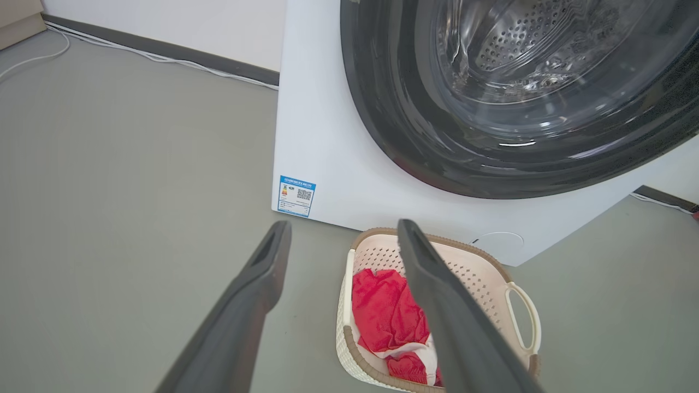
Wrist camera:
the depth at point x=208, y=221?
547 millimetres
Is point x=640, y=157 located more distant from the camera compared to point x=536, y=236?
No
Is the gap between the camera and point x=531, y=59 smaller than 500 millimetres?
Yes
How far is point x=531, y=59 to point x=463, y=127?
117 millimetres
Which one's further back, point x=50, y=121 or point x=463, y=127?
Point x=50, y=121
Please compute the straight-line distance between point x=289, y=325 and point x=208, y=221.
265 millimetres
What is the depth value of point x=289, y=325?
456 millimetres
